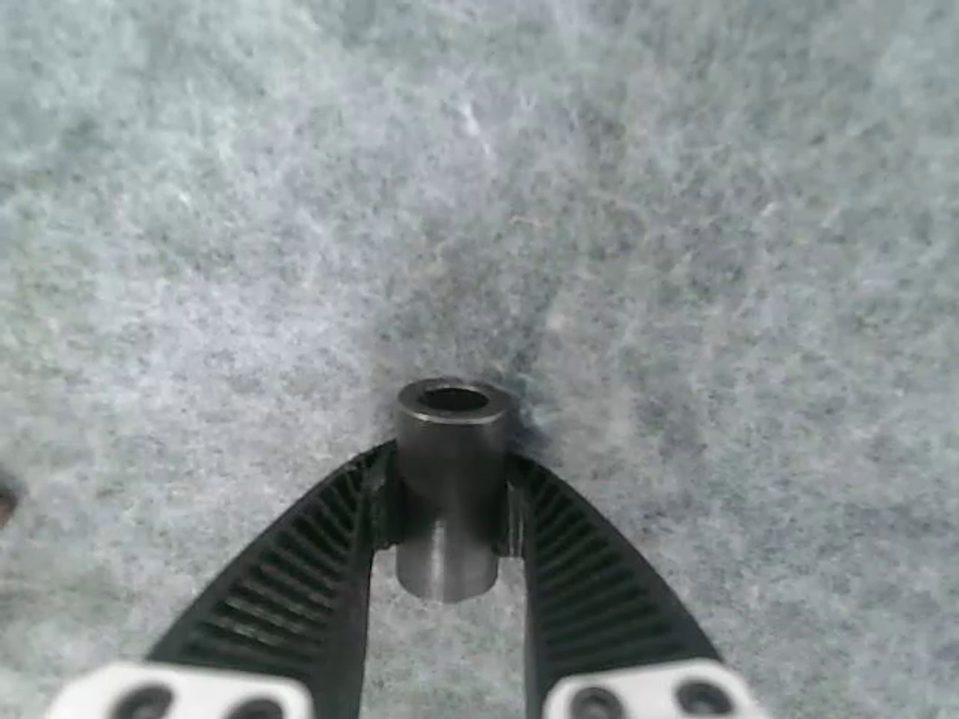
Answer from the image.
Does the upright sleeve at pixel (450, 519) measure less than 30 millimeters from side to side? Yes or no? yes
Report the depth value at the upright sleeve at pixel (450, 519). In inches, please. 4.4 inches
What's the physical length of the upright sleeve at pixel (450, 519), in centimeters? 3.8 centimeters
